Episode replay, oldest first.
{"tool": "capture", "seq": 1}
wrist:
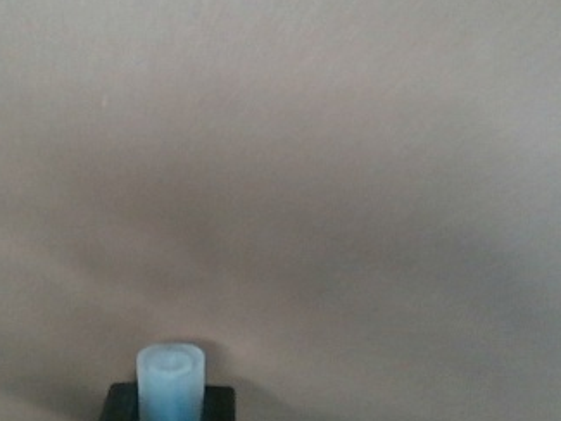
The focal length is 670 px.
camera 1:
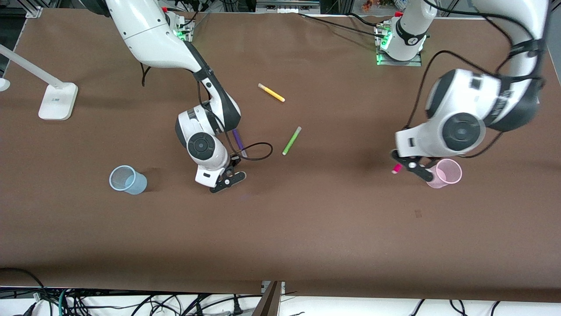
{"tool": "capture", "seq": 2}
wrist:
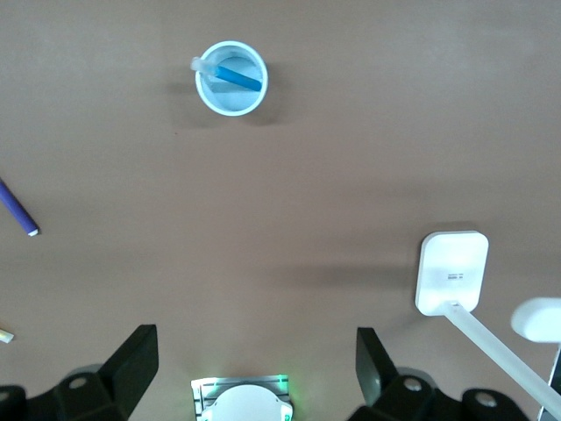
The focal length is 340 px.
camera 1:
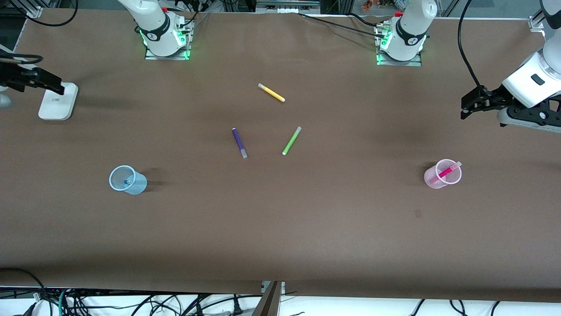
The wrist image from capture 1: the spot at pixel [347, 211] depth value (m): 0.162
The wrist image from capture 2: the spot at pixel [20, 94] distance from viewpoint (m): 0.509
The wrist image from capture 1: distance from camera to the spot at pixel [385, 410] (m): 0.176
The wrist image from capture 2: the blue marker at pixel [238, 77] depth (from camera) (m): 0.476
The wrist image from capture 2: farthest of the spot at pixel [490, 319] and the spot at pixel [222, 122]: spot at pixel [490, 319]
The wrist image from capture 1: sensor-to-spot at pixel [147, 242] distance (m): 0.161
